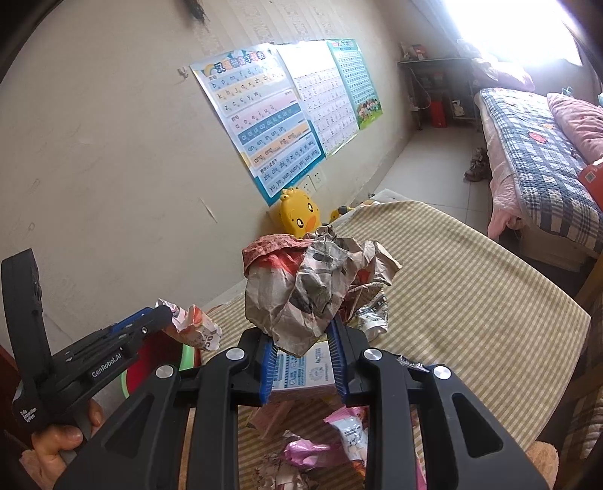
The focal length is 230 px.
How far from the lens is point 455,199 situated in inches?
41.01

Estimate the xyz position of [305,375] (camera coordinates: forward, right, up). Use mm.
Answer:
(199, 4, -125)

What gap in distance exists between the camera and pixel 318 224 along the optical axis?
3.075 feet

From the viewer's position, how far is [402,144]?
1.672 metres

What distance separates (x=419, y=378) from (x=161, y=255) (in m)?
0.672

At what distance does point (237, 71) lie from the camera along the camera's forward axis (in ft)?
2.003

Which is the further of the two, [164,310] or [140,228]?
[140,228]

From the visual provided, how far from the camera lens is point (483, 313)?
23.1 cm

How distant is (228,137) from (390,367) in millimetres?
754

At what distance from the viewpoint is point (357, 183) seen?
48.86 inches

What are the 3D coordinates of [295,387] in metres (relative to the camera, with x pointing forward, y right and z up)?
(0.193, -0.006, -0.136)

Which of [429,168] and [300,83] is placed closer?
[300,83]

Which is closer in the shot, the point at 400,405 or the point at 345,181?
the point at 400,405

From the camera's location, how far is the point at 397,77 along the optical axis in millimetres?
1534

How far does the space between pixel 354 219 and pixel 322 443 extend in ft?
1.359

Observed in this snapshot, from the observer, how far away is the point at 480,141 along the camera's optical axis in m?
1.382

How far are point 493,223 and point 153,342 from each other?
2.774 feet

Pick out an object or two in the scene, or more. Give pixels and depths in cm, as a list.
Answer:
- pink packet (347, 434): 15.4 cm
